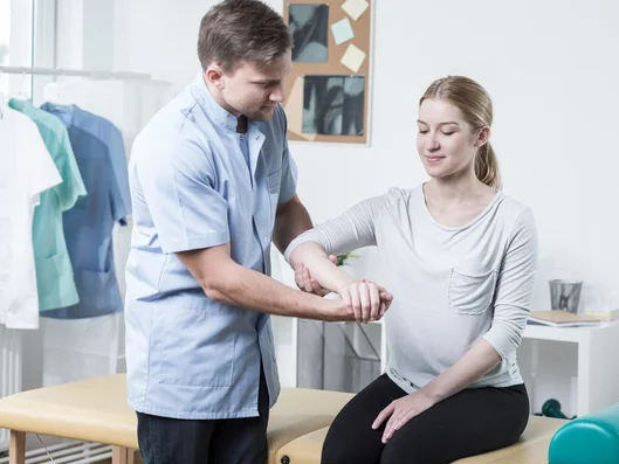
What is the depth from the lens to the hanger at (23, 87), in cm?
372.3
